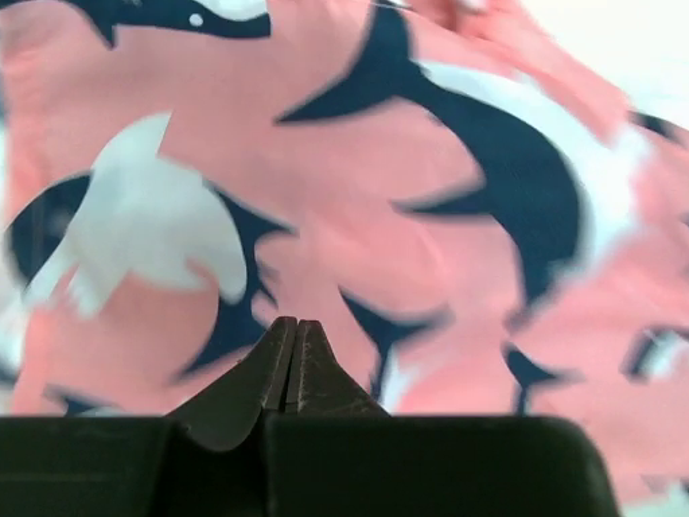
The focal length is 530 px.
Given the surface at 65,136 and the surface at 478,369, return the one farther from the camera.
surface at 478,369
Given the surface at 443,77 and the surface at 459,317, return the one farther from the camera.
surface at 459,317
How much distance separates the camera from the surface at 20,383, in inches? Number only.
8.7
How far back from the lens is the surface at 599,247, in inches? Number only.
8.4
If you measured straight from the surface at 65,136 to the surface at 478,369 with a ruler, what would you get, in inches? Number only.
7.9
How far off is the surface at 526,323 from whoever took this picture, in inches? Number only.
9.5
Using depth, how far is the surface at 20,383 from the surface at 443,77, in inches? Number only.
8.3
